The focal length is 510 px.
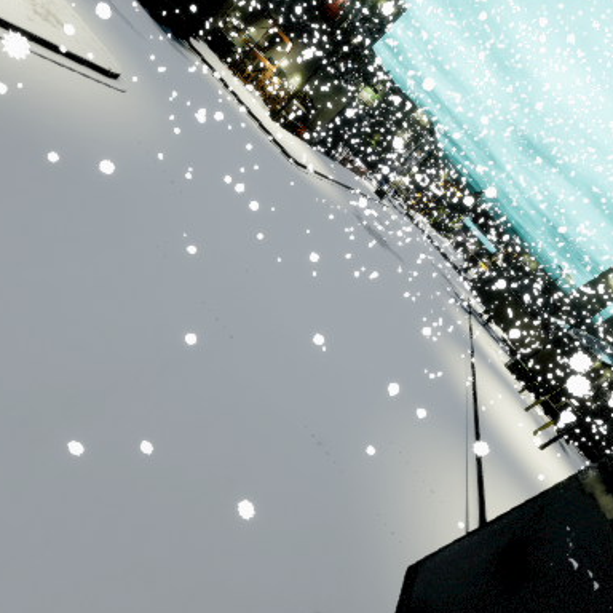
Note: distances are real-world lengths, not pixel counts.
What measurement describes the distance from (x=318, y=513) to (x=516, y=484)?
38.9ft

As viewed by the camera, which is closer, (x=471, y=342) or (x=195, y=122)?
(x=195, y=122)

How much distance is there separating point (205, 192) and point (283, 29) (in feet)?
102

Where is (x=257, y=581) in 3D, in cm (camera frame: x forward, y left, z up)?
(571, 56, -316)

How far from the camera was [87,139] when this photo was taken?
34.6 ft

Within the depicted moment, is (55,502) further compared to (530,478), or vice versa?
(530,478)

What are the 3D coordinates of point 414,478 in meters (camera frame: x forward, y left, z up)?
(11.41, -2.40, -3.86)

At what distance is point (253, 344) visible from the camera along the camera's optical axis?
32.4ft

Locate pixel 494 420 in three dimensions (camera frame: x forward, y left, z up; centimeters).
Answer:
(2162, -783, -483)

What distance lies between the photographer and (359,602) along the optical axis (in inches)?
270

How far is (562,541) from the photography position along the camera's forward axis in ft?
13.5

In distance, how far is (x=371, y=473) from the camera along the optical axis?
9907 mm

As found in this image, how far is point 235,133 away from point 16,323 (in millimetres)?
19492

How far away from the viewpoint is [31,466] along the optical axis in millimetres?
4554

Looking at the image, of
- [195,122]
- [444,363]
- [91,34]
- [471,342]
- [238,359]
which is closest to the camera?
[238,359]

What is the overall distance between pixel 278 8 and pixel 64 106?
112 ft

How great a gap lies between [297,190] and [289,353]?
52.3 feet

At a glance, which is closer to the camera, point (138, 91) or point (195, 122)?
point (138, 91)

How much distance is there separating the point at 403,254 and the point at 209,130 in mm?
25299

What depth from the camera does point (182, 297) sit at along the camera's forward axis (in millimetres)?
9000

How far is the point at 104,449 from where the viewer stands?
5336 mm

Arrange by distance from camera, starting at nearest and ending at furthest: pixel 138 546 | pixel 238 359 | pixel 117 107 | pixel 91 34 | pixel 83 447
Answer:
pixel 138 546 < pixel 83 447 < pixel 238 359 < pixel 117 107 < pixel 91 34

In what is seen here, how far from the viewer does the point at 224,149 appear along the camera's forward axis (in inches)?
767
